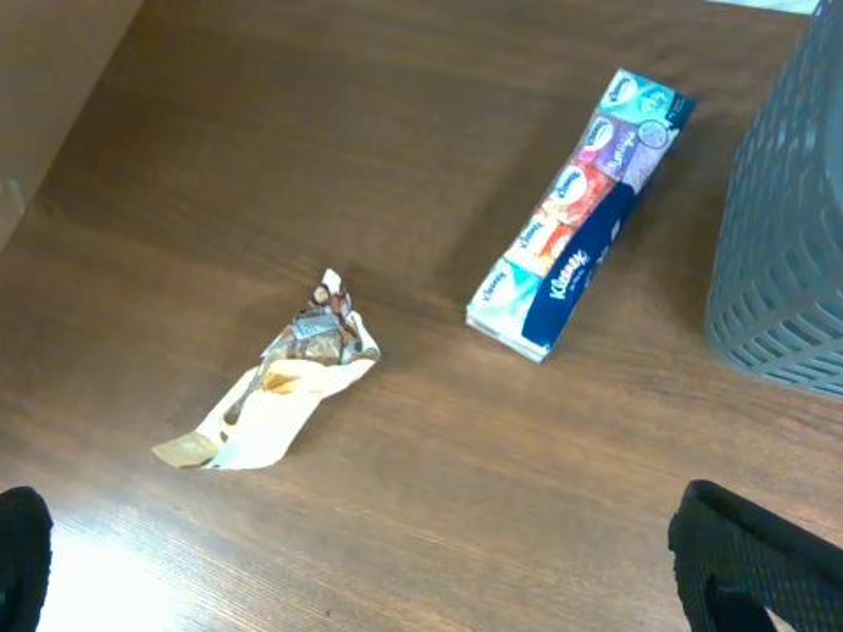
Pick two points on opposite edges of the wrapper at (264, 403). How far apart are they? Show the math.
True size: about 17.1 cm
Edges: (202, 468), (356, 311)
Size in pixels = sqrt((356 - 202)^2 + (468 - 311)^2) = 220 px
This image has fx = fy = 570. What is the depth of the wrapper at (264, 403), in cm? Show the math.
Distance = focal length * true size / size in pixels = 570 * 17.1 / 220 = 44.3 cm
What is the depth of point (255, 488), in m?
0.491
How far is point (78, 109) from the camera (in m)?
0.652
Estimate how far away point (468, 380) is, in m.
0.497
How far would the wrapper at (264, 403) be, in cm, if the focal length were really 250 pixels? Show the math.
Distance = focal length * true size / size in pixels = 250 * 17.1 / 220 = 19.4 cm
